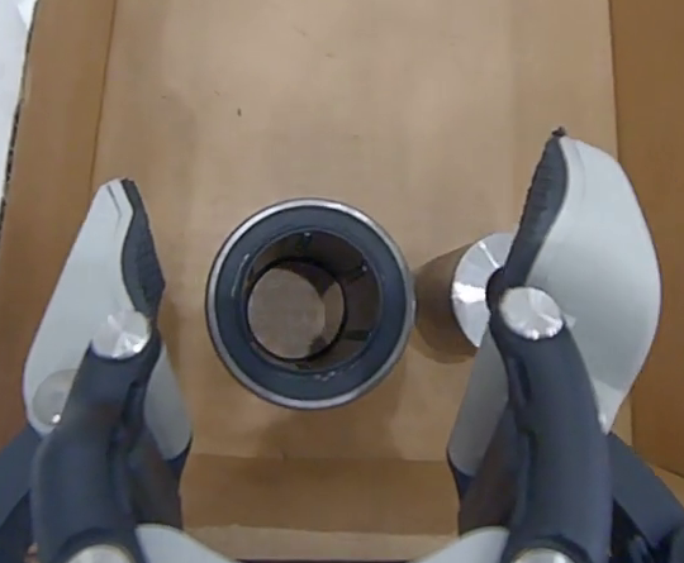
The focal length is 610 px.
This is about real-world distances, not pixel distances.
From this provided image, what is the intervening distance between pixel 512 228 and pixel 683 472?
0.331ft

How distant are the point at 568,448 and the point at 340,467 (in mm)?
149

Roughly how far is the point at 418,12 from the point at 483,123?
0.174ft

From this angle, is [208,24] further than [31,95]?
Yes

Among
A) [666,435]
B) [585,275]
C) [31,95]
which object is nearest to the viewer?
[585,275]

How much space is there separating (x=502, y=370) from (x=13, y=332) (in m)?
0.13

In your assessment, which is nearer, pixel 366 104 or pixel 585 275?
pixel 585 275

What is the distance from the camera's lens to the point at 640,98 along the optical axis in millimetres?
225

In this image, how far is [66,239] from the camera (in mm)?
190

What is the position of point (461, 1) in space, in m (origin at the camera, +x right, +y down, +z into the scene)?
(0.049, -0.115, 0.233)

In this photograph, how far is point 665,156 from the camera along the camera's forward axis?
213 millimetres

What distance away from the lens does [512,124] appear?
0.768 feet

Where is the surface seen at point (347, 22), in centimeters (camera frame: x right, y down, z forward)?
(0.1, -10.3, 22.8)

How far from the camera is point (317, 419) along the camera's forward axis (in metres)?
0.22

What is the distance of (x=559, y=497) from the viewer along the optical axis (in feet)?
0.23

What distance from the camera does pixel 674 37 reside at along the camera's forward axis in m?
0.21

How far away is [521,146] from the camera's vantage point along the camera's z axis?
0.23 meters

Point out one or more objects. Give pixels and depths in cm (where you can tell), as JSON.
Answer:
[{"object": "black hollow cylinder", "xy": [308, 308], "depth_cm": 21.9}, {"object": "small silver-topped cylinder", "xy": [471, 292]}]
